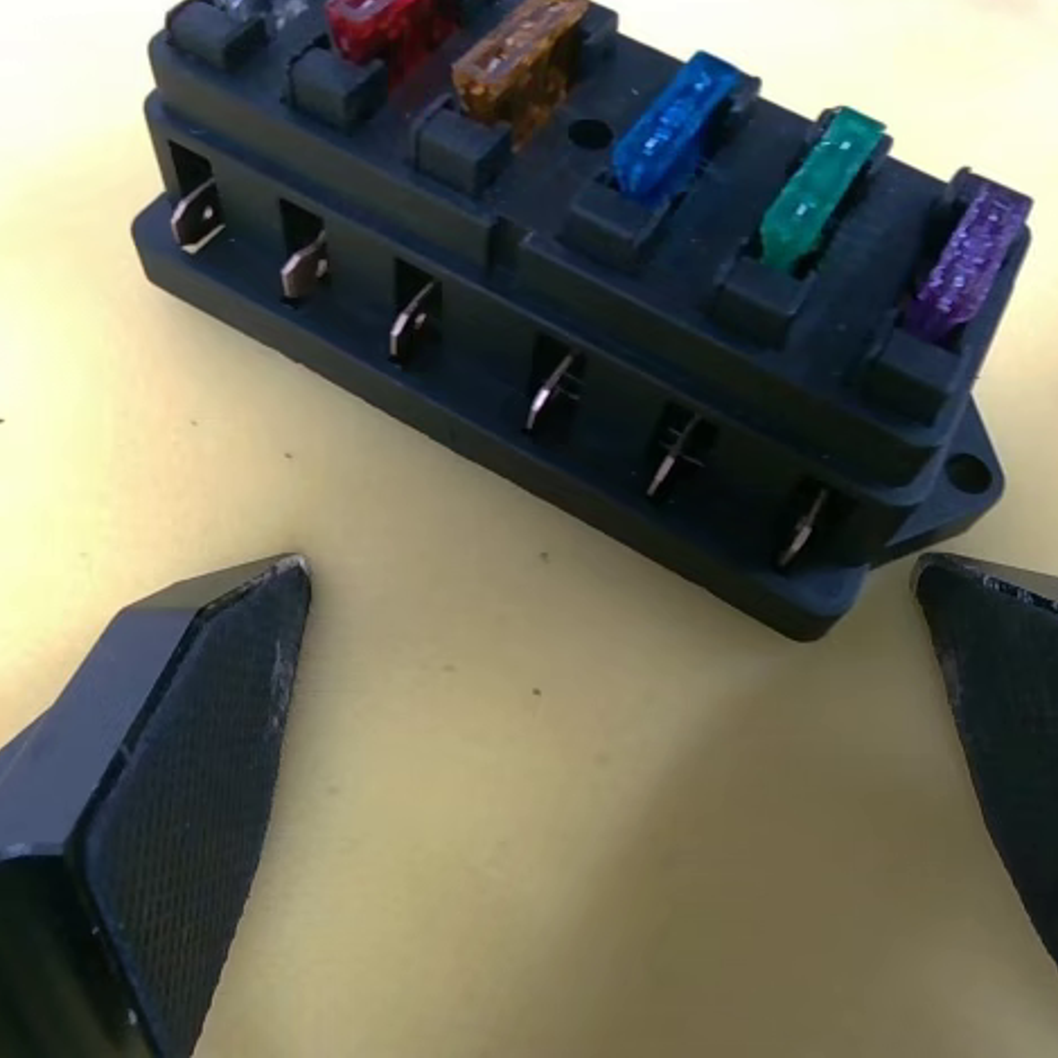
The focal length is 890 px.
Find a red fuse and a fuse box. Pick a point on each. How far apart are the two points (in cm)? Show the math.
Red fuse: at (393, 19), depth ≈ 9.3 cm
Fuse box: at (664, 296), depth ≈ 8.7 cm
Gap in the image plane ≈ 4.2 cm
Depth gap = 9.3 − 8.7 = 0.6 cm
Straight-line distance = √(gap in the image plane² + depth gap²) = √(4.2² + 0.6²) = 4.2 cm
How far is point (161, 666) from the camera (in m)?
0.07
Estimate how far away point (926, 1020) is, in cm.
8.3
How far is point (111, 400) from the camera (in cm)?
11.1
